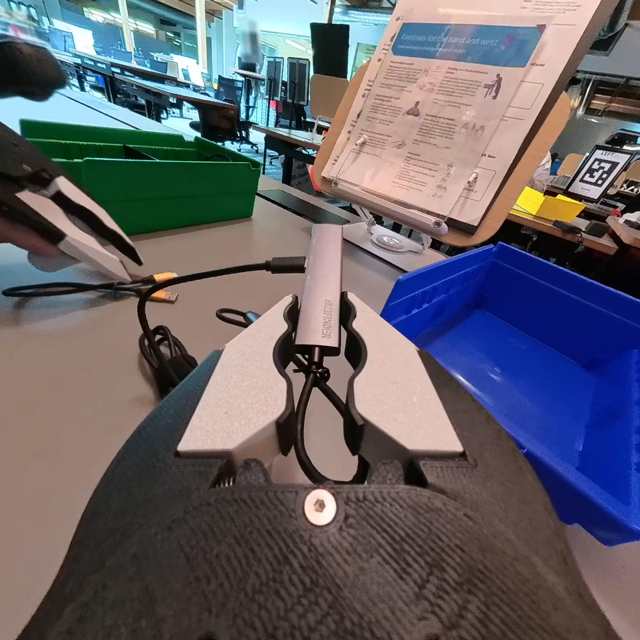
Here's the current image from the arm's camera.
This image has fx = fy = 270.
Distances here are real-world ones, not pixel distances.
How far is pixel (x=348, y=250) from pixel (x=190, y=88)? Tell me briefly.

The Euclidean distance from pixel (x=348, y=250) to pixel (x=190, y=88) measures 6.478 metres.

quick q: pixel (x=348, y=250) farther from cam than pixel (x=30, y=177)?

yep

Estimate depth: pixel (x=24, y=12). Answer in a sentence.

From the viewpoint of this photo, pixel (x=24, y=12) is 4.017 metres away.

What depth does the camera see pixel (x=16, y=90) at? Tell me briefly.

The camera sees pixel (x=16, y=90) at a depth of 0.190 metres.

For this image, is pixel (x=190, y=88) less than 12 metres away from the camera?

yep

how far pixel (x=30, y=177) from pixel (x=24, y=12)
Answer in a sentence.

The segment joining pixel (x=30, y=177) and pixel (x=24, y=12) has a length of 7.179 metres.

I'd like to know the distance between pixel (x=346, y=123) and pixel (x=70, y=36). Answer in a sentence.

In the real scene, pixel (x=346, y=123) and pixel (x=70, y=36) are separated by 6.944 metres, point to point.

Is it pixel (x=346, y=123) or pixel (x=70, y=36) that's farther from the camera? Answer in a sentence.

Measured from the camera, the farther of pixel (x=346, y=123) and pixel (x=70, y=36) is pixel (x=70, y=36).

